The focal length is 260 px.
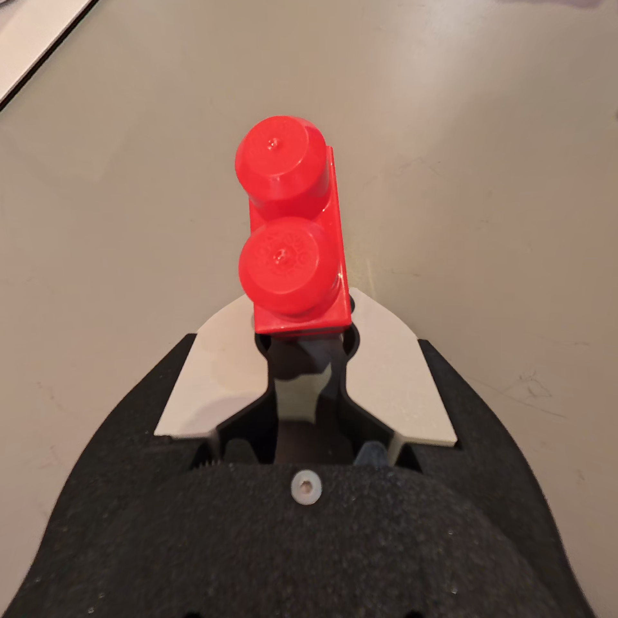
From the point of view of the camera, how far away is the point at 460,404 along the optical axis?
2.78 inches

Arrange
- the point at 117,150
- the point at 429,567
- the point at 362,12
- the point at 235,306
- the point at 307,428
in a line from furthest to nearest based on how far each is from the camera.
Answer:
the point at 362,12, the point at 117,150, the point at 307,428, the point at 235,306, the point at 429,567

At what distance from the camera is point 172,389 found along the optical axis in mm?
72

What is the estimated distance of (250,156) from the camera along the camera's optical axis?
0.07m

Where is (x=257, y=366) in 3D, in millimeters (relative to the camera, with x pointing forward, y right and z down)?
(80, -16, 18)

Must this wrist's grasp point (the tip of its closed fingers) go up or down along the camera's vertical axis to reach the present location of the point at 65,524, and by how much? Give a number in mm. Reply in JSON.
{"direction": "down", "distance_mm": 49}

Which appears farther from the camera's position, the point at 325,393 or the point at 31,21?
the point at 31,21

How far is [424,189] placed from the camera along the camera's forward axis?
160 millimetres

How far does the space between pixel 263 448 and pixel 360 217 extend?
0.14 m

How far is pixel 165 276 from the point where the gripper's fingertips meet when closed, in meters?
0.08

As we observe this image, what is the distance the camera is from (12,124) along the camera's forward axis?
0.551 feet

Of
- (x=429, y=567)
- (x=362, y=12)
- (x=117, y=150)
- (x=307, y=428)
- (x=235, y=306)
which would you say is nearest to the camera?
(x=429, y=567)

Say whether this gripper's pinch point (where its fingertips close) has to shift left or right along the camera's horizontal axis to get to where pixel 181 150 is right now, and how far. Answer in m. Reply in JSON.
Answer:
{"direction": "left", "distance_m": 0.080}

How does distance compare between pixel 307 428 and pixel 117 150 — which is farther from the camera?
pixel 117 150

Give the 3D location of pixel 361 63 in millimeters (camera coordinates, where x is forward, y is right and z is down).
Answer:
(177, 36, -167)

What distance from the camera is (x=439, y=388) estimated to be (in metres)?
0.07

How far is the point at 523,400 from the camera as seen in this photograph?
13.7 cm

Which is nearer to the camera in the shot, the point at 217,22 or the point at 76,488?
the point at 76,488

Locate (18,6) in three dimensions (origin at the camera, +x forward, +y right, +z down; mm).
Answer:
(181, -202, -211)

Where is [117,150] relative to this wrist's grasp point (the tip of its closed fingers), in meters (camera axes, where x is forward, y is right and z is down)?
(0.021, -0.121, -0.091)

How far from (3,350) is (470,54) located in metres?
0.34

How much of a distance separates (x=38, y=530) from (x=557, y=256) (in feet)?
1.02

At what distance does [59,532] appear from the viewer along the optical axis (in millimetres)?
46

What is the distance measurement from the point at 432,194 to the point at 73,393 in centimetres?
23.2

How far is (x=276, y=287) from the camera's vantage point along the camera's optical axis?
6.4 cm
